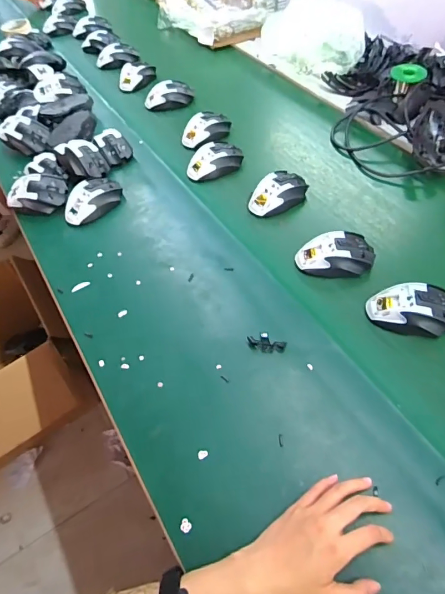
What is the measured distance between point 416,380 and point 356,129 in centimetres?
54.6

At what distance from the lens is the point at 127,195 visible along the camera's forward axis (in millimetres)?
774

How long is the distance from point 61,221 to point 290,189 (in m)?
0.416

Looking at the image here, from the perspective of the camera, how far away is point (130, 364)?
555mm

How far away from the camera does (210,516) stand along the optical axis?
0.439m

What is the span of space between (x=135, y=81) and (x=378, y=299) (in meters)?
0.825

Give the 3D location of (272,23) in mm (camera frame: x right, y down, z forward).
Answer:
(132, -718, 1063)

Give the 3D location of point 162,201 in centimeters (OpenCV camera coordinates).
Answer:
(-11.2, -17.9, 76.2)

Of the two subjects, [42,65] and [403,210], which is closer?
[403,210]

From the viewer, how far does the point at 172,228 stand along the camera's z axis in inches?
28.25

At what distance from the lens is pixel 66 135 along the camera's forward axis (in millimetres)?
846

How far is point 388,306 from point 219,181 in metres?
0.412

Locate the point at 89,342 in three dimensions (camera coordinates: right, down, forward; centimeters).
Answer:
(-19.0, 6.5, 57.8)

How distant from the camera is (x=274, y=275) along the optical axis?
24.50 inches

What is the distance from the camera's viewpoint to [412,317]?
0.549 meters

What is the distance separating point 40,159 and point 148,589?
2.503 feet

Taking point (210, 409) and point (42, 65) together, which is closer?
point (210, 409)

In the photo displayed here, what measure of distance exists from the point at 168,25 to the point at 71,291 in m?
0.957

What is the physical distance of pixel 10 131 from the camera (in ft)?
2.795

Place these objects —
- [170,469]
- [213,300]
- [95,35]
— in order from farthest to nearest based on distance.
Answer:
[95,35] → [213,300] → [170,469]

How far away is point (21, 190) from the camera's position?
0.741 metres

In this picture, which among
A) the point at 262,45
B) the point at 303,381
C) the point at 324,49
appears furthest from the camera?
the point at 262,45

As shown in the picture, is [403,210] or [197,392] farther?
[403,210]
